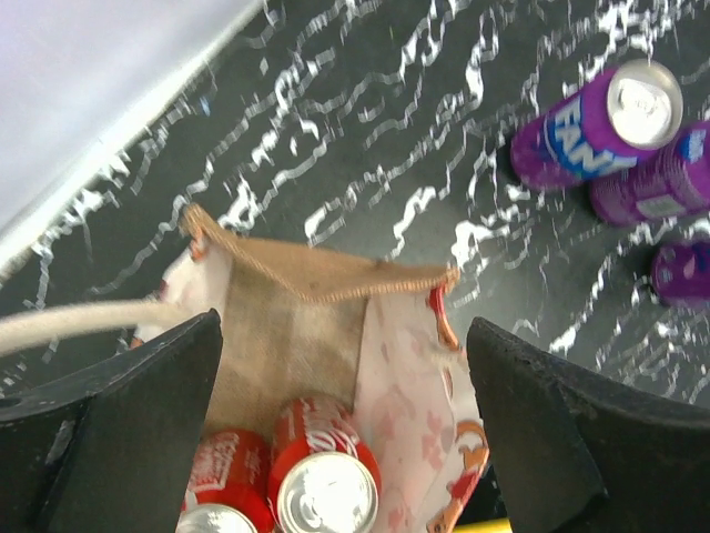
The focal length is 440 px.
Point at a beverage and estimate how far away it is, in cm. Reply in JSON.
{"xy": [615, 122], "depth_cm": 26.6}
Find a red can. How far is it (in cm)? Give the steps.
Location: (324, 478)
Opposite edges: (272, 464), (376, 464)
Span in the image = 376 - 272 = 104 px
True span ≈ 5.7 cm
Distance = focal length × true span / span in the image = 440 × 5.7 / 104 = 24.1 cm
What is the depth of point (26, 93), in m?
0.264
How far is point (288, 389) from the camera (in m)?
0.336
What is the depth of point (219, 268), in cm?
25.3
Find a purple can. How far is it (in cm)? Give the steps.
Location: (681, 263)
Opposite edges: (680, 243), (680, 305)
Span in the image = 305 - 243 = 62 px
True span ≈ 5.3 cm
Distance = focal length × true span / span in the image = 440 × 5.3 / 62 = 37.6 cm
